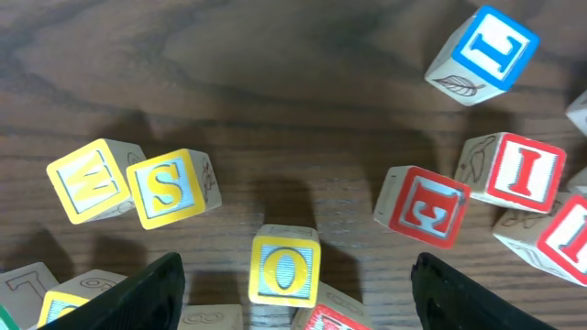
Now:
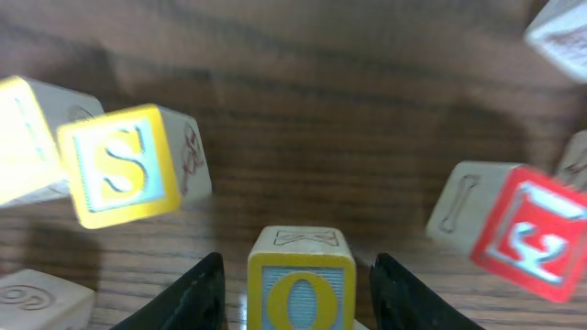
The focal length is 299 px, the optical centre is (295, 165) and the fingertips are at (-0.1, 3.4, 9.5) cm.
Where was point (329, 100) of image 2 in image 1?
[298, 133]
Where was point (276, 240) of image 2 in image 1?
[271, 231]
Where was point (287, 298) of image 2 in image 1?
[276, 265]
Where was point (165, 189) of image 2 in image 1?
[195, 199]
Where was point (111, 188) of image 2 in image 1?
[160, 202]
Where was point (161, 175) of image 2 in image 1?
[192, 191]
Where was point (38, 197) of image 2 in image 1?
[108, 214]
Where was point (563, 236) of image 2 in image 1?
[444, 207]
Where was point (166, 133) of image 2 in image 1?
[193, 164]
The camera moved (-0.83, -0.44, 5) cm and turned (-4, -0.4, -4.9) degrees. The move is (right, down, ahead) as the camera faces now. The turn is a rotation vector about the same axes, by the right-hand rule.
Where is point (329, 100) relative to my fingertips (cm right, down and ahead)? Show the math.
Match in image 1: (298, 133)
Lens distortion: small
Without the rotation = (298, 133) rotated by (4, 0.4, 4.9) degrees = (304, 112)
Shift in x = 304 - 329 = -25 px
Pixels from centre = 304 - 295 = 9 px
Depth = (focal length · move right - pixels from centre · move ahead) / shift = (299 · (-0.83) - 9 · 5) / (-25) = (-248.17 - 45) / (-25) = -293.17 / (-25) = 11.7 cm
Right of the camera = (x - centre x) · depth / focal length = (329 - 295) · 11.7 / 299 = 1.3 cm
Down from the camera = (y - centre y) · depth / focal length = (100 - 165) · 11.7 / 299 = -2.5 cm
Offset = (right, down, depth) - fingertips = (1.3, -2.5, 11.7) - (-0.1, 3.4, 9.5) = (1.4, -5.9, 2.2) cm
Between the fingers? no
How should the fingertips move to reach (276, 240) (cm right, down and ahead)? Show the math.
Match in image 1: (271, 231)
Lens distortion: small
Without the rotation = (271, 231) rotated by (4, 0.4, 4.9) degrees = (269, 207)
Shift in y = 207 - 240 = -33 px
Pixels from centre = 207 - 165 = 42 px
Depth = (focal length · move down - pixels from centre · move ahead) / shift = (299 · (-0.44) - 42 · 5) / (-33) = (-131.56 - 210) / (-33) = -341.56 / (-33) = 10.4 cm
Right of the camera = (x - centre x) · depth / focal length = (276 - 295) · 10.4 / 299 = -0.7 cm
Down from the camera = (y - centre y) · depth / focal length = (240 - 165) · 10.4 / 299 = 2.6 cm
Offset = (right, down, depth) - fingertips = (-0.7, 2.6, 10.4) - (-0.1, 3.4, 9.5) = (-0.6, -0.8, 0.9) cm
Between the fingers? maybe
